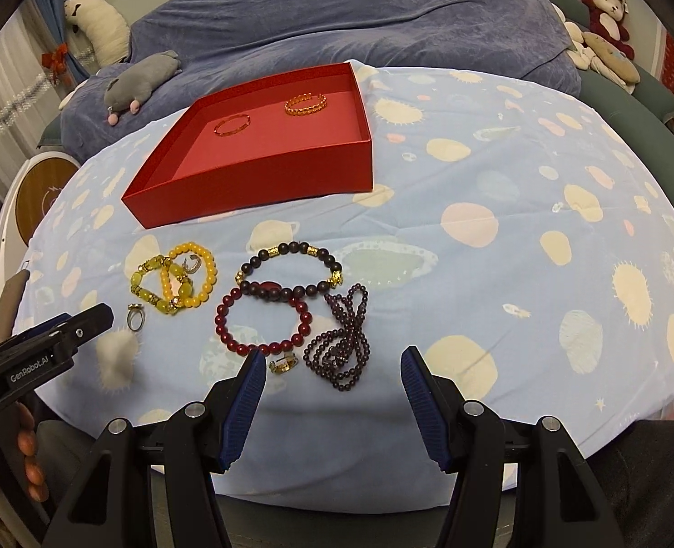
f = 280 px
For this photo, is point (190, 382) or point (552, 139) closer to the camera?
A. point (552, 139)
B. point (190, 382)
-> B.
For this photo, is point (483, 281) or point (218, 485) closer to the camera?
A. point (483, 281)
B. point (218, 485)
-> B.
For this photo, is point (402, 55) or point (326, 83) closer to the camera?
A. point (326, 83)
B. point (402, 55)
-> A.
How far from point (218, 485) is point (190, 382)?
A. 12.5 cm
B. 2.4 cm
C. 7.2 cm
D. 4.1 cm
-> C.
From where this photo was taken, how far away is point (123, 198)?
A. 21.1 cm
B. 15.0 cm
-> A.
Any idea how far point (123, 198) is from point (552, 139)?
A. 27.3 cm
B. 92.7 cm
C. 50.3 cm
D. 171.0 cm
-> C.
